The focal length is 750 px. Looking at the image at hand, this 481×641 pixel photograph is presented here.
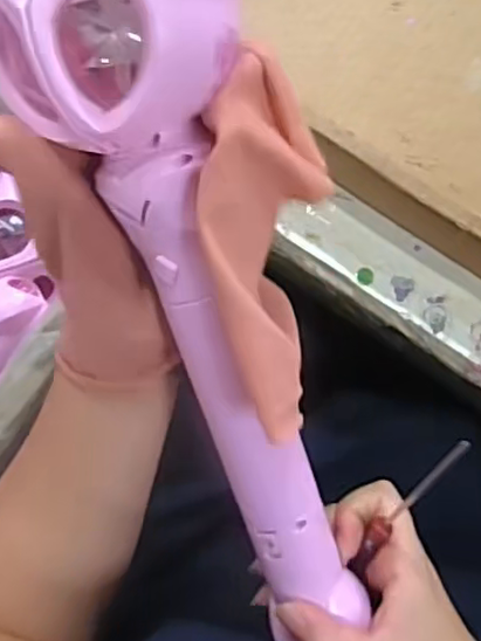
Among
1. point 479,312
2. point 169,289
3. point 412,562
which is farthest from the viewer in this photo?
point 479,312

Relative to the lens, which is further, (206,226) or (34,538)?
(34,538)

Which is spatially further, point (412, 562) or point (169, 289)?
point (412, 562)

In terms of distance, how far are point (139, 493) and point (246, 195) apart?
17.9 centimetres

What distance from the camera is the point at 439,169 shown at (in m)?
0.466

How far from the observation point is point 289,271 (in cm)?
46.9

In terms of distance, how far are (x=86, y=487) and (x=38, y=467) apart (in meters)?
0.026

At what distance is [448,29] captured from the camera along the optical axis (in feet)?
1.582

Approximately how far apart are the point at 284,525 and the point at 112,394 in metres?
0.099

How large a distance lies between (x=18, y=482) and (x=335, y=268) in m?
0.214

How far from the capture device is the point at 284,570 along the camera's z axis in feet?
1.148

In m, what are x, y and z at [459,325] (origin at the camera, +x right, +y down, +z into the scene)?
(0.134, 0.003, 0.451)

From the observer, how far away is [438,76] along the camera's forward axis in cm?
47.8

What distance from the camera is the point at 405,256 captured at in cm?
45.9

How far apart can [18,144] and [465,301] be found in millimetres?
282

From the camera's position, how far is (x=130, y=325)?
0.321 metres

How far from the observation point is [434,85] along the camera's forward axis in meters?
0.477

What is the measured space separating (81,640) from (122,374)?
5.75 inches

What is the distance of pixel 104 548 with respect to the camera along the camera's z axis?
39.1cm

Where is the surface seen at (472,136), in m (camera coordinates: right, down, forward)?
(0.153, -0.122, 0.473)

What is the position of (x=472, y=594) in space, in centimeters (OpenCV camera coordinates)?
(15.8, 18.5, 51.7)

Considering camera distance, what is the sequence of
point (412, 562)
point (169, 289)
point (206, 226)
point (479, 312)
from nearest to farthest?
point (206, 226) < point (169, 289) < point (412, 562) < point (479, 312)

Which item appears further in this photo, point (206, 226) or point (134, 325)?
point (134, 325)
